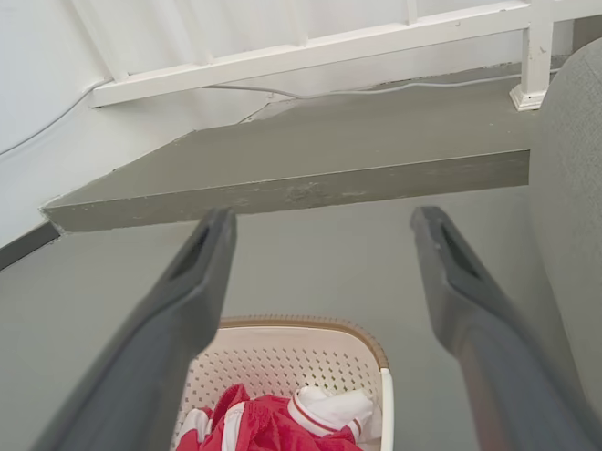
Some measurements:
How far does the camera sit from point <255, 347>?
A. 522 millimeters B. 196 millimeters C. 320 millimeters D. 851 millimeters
A
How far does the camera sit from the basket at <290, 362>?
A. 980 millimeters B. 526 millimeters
B
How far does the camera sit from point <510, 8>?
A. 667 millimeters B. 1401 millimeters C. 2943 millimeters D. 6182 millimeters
A
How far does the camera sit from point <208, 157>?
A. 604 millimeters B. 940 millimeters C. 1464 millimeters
B
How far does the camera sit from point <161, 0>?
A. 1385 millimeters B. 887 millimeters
B
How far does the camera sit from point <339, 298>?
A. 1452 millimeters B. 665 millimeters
B
